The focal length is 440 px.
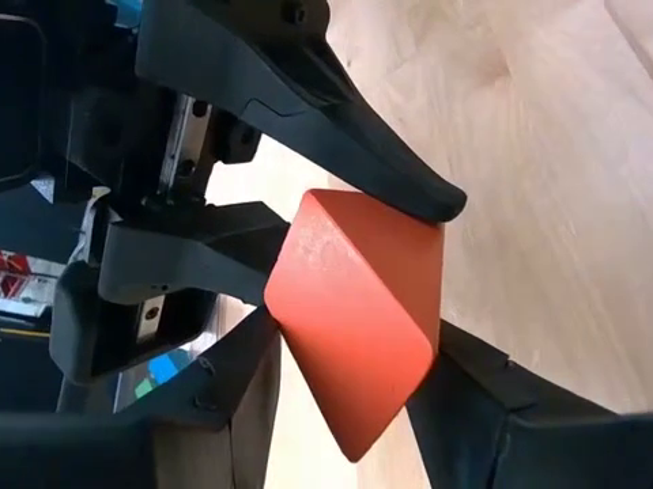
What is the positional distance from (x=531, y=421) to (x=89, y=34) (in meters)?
0.13

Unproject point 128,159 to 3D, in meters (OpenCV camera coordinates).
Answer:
(-0.059, -0.025, 0.128)

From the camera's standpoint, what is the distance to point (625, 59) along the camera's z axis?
197 mm

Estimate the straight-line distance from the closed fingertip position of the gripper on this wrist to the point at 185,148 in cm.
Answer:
7.4

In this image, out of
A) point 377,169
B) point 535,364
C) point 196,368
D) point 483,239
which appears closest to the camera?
point 196,368

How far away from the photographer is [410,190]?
0.311ft

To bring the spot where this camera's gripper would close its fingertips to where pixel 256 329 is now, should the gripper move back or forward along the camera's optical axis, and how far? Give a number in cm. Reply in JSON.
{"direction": "back", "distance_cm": 2.5}

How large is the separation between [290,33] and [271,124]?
0.04 m

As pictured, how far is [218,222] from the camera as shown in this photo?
0.445ft

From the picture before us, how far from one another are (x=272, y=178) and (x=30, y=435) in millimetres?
385

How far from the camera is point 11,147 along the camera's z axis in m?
0.11

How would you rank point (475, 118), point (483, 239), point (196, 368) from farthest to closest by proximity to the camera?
point (475, 118), point (483, 239), point (196, 368)

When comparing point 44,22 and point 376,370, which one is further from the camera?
point 44,22

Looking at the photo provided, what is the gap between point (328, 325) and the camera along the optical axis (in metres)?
0.08

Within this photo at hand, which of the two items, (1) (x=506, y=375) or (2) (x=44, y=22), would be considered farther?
(2) (x=44, y=22)

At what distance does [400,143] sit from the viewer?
4.14 inches

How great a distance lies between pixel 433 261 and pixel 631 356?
4.70 inches

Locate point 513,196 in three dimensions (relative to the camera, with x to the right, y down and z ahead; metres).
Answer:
(0.090, -0.023, 0.217)

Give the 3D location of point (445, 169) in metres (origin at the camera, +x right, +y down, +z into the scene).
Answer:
(0.067, -0.043, 0.255)

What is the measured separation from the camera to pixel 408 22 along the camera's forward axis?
12.75 inches

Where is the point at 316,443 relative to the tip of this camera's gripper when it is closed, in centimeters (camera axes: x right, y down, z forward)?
(-1.1, 10.1, 15.7)

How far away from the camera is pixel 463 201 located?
0.10m

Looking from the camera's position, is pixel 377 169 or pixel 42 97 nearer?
pixel 377 169

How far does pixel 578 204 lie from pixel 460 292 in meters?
0.07

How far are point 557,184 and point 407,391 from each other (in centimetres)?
16.5

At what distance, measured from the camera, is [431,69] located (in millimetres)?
290

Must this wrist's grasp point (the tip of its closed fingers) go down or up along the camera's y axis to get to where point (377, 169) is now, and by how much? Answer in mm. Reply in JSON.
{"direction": "up", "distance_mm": 36}
